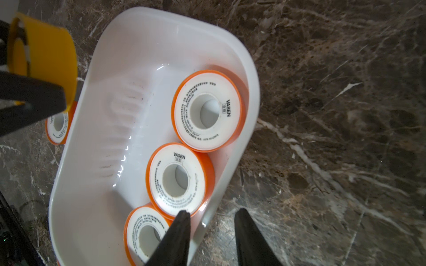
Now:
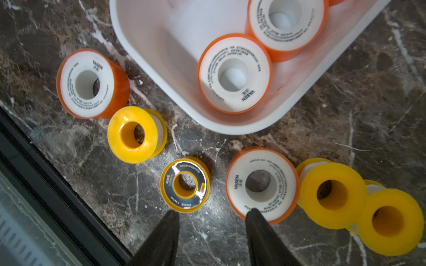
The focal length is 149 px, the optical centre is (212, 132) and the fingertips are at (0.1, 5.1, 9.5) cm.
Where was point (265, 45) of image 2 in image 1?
[165, 212]
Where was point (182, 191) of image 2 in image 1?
out of view
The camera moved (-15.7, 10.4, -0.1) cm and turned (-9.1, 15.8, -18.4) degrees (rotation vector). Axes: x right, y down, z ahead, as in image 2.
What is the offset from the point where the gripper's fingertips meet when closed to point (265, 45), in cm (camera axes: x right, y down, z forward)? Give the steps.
Same point in image 1: (165, 212)
Lens distortion: small
With the camera's turn undone = (165, 212) rotated by (9.1, -15.8, 18.4) degrees = (97, 167)
Disparity in x = 97 − 265 = -168 px
Pixels from centre = 97 − 212 = -115 px
Depth = (focal length × move right − pixels from centre × move ahead) / disparity = (149 × (-15.7) − (-115) × (-0.1)) / (-168) = (-2339.3 − 11.5) / (-168) = -2350.8 / (-168) = 14.0 cm
Right of the camera ≈ 5.0 cm
Down from the camera ≈ -7.6 cm
From the fingertips = (right, down, depth) − fingertips = (5.0, -7.6, 14.0) − (0.1, 5.1, 9.5) = (4.9, -12.7, 4.5) cm
Is that point where the fingertips would close? no
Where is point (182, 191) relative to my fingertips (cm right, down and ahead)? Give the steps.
Same point in image 1: out of view, so can't triangulate
Estimated depth ≈ 17.5 cm
Right of the camera ≈ -3.4 cm
Down from the camera ≈ 6.6 cm
From the fingertips = (right, down, depth) − fingertips = (-3.4, 6.6, 17.5) − (0.1, 5.1, 9.5) = (-3.5, 1.5, 8.0) cm
Is that point where the fingertips would close? no
